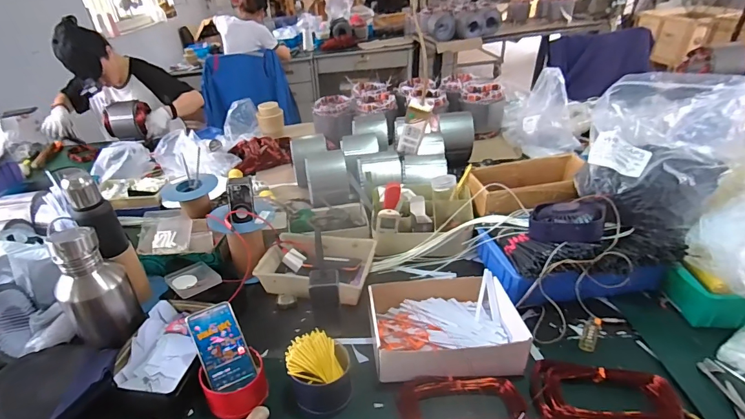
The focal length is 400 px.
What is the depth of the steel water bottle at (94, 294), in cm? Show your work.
Edges: (53, 232), (121, 346)
Actual size across the line of sight ≈ 24.8 cm
Size in pixels = √((121 − 53)² + (346 − 232)²) = 133 px
Distance = focal length × actual size / size in pixels = 400 × 24.8 / 133 = 74.6 cm
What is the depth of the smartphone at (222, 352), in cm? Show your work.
Edges: (206, 308), (237, 388)
Actual size across the line of sight ≈ 14.2 cm
Size in pixels = √((237 − 206)² + (388 − 308)²) = 86 px
Distance = focal length × actual size / size in pixels = 400 × 14.2 / 86 = 66.0 cm
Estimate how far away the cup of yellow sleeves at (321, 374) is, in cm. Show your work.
Edges: (318, 329), (318, 417)
Actual size across the line of sight ≈ 14.2 cm
Size in pixels = 417 − 329 = 88 px
Distance = focal length × actual size / size in pixels = 400 × 14.2 / 88 = 64.5 cm
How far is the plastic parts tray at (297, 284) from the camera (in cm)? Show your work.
Edges: (253, 269), (368, 274)
Actual size across the line of sight ≈ 26.2 cm
Size in pixels = √((368 − 253)² + (274 − 269)²) = 115 px
Distance = focal length × actual size / size in pixels = 400 × 26.2 / 115 = 91.1 cm
